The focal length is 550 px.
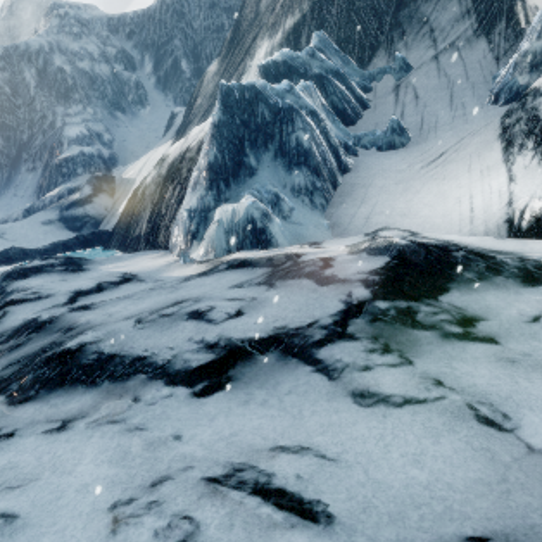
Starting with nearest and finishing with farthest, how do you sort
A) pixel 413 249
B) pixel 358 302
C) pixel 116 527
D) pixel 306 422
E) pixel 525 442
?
pixel 116 527 → pixel 525 442 → pixel 306 422 → pixel 358 302 → pixel 413 249

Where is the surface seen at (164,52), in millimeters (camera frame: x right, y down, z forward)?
(-14269, -29155, 70040)

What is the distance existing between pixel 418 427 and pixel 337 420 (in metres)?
0.93

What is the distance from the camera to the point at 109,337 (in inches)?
403

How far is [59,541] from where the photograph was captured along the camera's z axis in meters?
4.98

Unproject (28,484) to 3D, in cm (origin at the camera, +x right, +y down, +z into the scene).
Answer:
(-271, 234, 606)

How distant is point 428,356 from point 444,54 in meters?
29.5

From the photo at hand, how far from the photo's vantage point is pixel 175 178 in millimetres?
26330

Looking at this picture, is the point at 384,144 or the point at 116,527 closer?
the point at 116,527

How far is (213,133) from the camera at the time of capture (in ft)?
81.4

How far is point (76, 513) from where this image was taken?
540 cm

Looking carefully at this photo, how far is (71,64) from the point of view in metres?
64.5

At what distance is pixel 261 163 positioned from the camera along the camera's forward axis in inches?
948

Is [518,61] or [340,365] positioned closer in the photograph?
[340,365]

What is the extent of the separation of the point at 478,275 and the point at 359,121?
21.3 meters

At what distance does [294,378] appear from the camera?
8.15 m

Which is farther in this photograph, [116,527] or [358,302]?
[358,302]

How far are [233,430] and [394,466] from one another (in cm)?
203

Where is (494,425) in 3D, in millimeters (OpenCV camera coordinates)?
(2362, 1629, 6457)

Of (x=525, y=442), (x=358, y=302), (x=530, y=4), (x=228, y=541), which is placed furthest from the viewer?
(x=530, y=4)

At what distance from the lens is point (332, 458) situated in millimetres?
6110

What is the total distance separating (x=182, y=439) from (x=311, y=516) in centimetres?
230

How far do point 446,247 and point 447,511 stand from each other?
337 inches
